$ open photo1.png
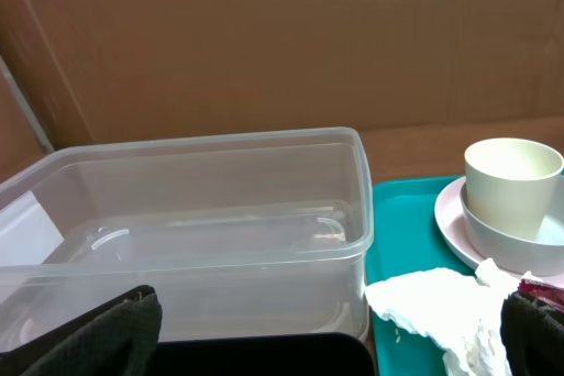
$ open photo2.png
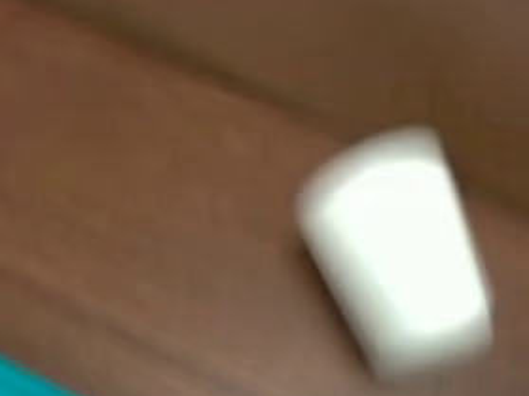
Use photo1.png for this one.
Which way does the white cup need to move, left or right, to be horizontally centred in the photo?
Left
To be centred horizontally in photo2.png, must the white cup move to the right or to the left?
Left
